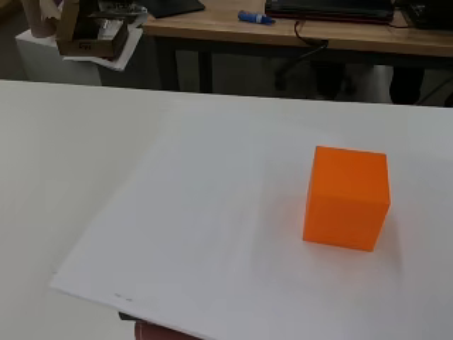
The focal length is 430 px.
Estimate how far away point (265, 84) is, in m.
2.509
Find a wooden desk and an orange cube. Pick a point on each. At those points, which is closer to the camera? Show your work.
Wooden desk: at (232, 27), depth: about 122.8 cm
Orange cube: at (347, 197), depth: about 28.3 cm
Compare the depths: 28.3 < 122.8
Closer: orange cube
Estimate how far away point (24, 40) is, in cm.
165.3
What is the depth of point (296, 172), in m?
0.375
